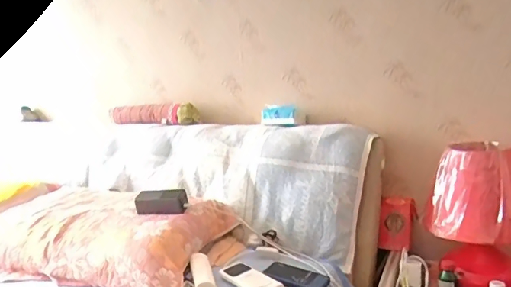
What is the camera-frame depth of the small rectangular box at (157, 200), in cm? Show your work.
Edges: (134, 202), (188, 201)
Real size across the line of sight ~ 14.2 cm
Size in pixels = sqrt((188 - 134)**2 + (202 - 201)**2) = 54 px
Focal length ~ 430 px
Depth = focal length * real size / size in pixels = 430 * 14.2 / 54 = 113.1 cm
